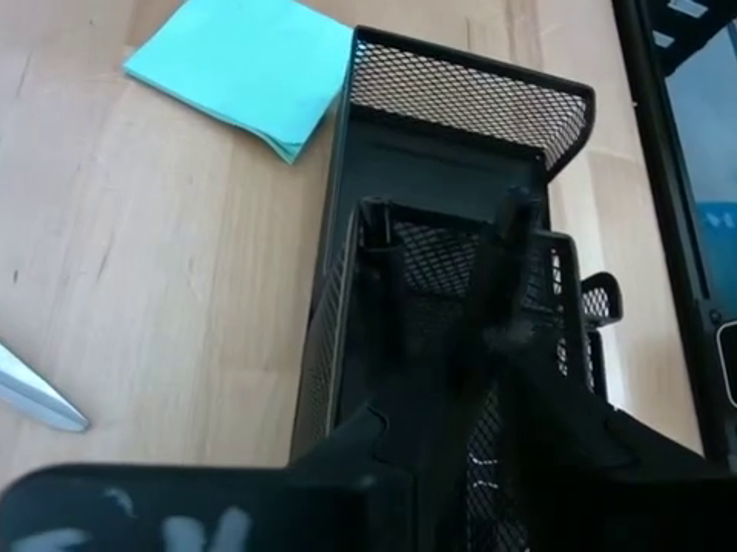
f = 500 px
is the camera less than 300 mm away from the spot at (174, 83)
yes
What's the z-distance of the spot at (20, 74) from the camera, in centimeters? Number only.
20
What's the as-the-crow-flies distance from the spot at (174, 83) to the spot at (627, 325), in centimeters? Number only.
24
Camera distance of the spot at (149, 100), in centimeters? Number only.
21
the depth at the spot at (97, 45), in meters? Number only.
0.21
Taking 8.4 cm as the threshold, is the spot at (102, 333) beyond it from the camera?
yes
